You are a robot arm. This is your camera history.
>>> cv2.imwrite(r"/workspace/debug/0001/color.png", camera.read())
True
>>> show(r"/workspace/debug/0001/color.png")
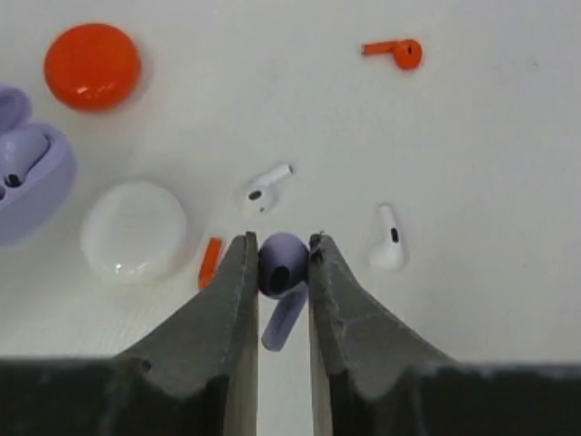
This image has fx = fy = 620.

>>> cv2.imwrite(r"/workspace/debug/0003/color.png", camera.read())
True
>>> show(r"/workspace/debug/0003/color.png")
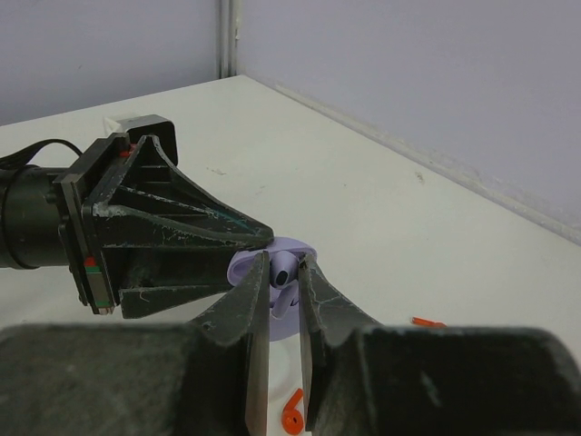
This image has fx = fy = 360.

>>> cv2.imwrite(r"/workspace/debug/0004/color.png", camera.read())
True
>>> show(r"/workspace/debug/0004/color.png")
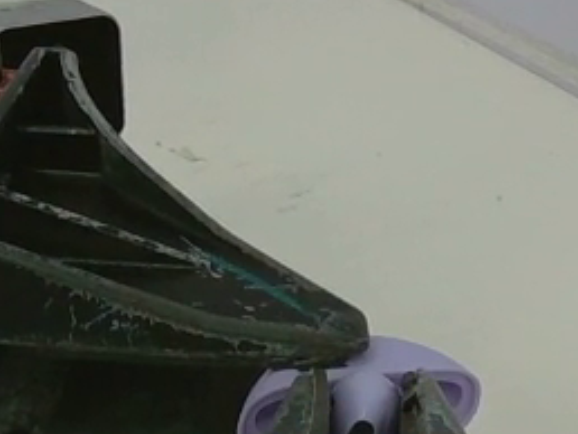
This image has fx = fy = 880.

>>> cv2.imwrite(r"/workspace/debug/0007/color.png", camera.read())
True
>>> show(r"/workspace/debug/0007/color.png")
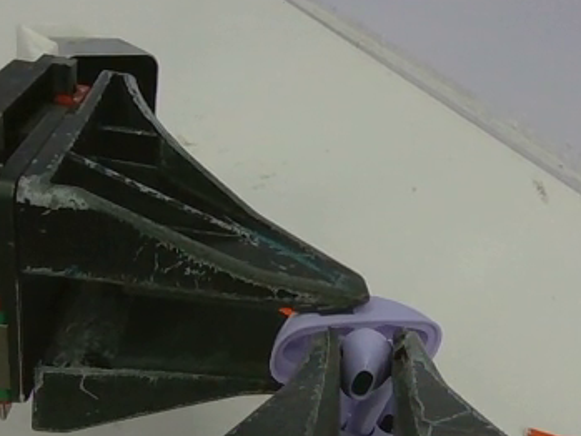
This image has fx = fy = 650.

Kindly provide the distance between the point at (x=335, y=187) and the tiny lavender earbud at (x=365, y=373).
Around 32.7 centimeters.

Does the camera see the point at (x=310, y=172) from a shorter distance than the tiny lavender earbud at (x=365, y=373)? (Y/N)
N

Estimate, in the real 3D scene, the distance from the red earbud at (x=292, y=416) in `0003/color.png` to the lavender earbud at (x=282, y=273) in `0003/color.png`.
Looks like 14.3 centimeters.

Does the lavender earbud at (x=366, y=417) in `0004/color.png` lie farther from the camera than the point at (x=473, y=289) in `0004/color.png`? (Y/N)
N

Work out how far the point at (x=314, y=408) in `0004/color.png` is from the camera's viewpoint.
It's 12.1 centimeters away.

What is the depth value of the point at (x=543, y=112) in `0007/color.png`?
I'd estimate 54.6 centimeters.

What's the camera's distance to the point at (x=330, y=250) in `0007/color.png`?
It's about 41.1 centimeters away.

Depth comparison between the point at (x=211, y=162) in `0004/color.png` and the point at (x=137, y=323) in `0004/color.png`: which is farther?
It would be the point at (x=211, y=162) in `0004/color.png`.

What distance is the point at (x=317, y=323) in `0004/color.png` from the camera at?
The camera is 15.9 centimeters from the point at (x=317, y=323) in `0004/color.png`.

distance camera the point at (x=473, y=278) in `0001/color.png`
29.1 centimeters or so.

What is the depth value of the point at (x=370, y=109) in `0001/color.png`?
Roughly 31.8 centimeters from the viewpoint.

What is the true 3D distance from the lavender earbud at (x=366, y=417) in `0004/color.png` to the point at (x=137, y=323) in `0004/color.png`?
It comes to 4.2 centimeters.

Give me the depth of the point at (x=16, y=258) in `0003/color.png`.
Roughly 18.2 centimeters.

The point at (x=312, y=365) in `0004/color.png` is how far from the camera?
The point at (x=312, y=365) in `0004/color.png` sits about 15.6 centimeters away.

